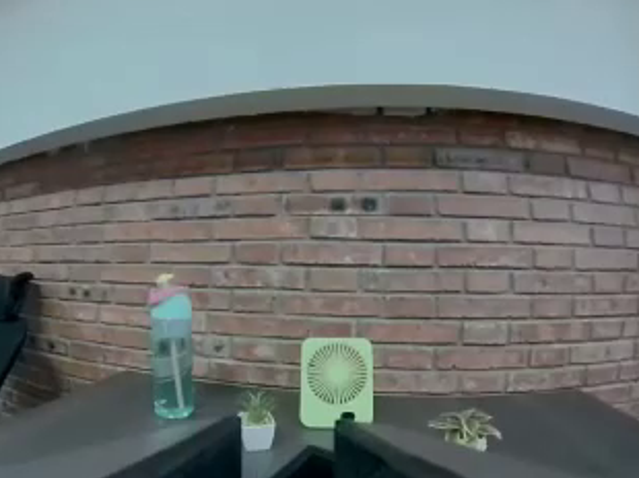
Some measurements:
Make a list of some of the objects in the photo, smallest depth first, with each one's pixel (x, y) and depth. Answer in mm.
1. small potted plant: [471, 429]; 377 mm
2. small potted plant: [256, 415]; 472 mm
3. teal water bottle: [170, 303]; 553 mm
4. green square fan: [337, 373]; 557 mm

